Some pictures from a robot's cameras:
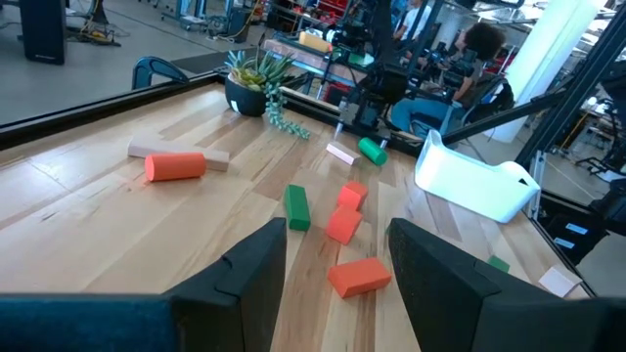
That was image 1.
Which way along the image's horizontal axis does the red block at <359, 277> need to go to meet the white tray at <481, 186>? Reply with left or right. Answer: right
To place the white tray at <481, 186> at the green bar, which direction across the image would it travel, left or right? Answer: left
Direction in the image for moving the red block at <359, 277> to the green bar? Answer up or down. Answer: up
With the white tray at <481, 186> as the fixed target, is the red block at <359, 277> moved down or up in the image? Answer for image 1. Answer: up
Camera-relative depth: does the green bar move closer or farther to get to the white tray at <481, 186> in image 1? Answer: farther
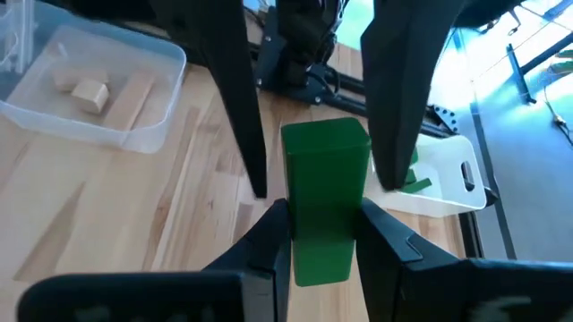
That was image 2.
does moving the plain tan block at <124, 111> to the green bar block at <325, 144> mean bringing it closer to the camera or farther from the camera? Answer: closer
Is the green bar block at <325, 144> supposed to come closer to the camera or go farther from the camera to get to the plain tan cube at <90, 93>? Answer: farther
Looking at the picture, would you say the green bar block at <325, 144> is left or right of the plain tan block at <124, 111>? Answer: right
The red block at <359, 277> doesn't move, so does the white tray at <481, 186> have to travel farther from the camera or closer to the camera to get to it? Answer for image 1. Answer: closer
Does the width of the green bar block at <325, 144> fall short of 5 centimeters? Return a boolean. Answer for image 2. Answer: True
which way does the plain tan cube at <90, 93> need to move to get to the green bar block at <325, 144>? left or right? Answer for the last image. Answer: right
